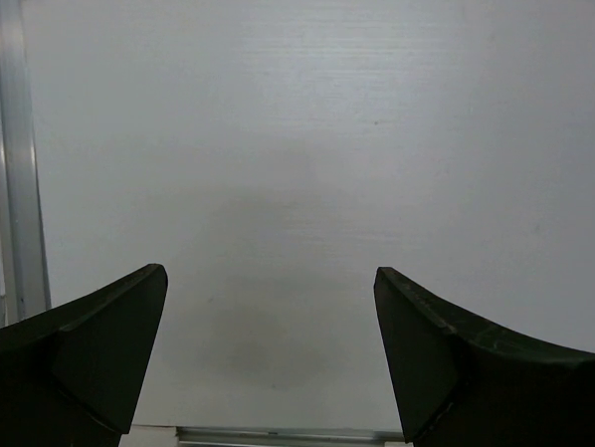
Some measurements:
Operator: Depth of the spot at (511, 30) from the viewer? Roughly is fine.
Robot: around 0.33 meters
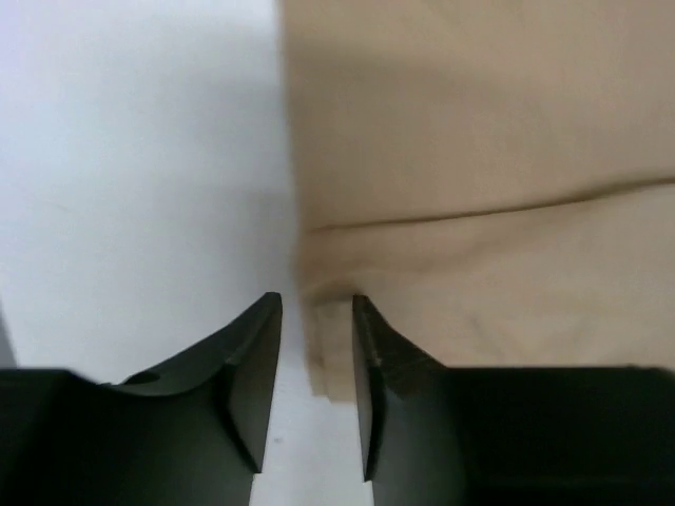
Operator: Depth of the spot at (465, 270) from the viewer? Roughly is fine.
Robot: around 0.18 meters
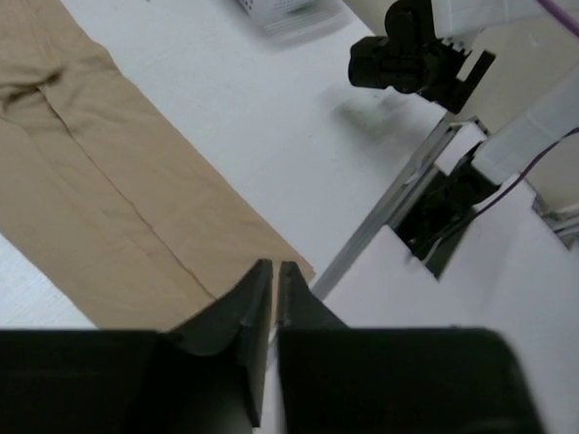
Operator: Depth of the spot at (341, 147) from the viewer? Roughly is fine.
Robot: around 0.65 meters
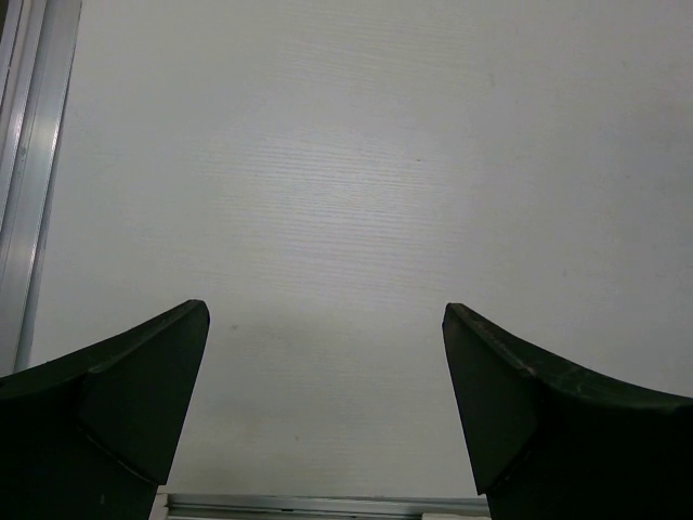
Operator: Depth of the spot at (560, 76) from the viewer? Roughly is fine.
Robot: around 0.42 meters
